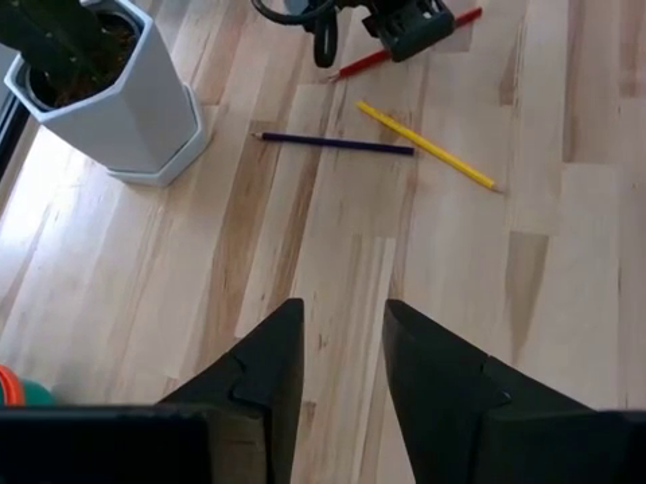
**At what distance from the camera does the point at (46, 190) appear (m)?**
About 0.514 m

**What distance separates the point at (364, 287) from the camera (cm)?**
About 39.6 cm

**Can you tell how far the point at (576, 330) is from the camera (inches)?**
About 13.7 in

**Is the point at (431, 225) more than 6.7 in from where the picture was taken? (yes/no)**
Yes

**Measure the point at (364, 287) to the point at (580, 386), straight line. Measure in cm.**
About 18.5 cm

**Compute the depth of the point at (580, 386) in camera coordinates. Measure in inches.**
About 13.2 in

